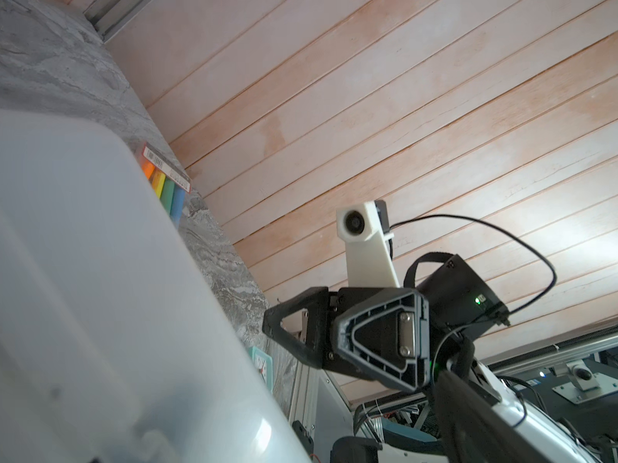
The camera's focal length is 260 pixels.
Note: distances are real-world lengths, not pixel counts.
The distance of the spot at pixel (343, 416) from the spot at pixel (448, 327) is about 59 centimetres.
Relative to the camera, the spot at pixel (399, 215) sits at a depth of 58 centimetres.
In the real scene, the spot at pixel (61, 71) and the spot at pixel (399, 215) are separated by 60 centimetres, point to point.
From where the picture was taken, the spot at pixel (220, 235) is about 53 centimetres away.
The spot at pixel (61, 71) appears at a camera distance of 36 centimetres.
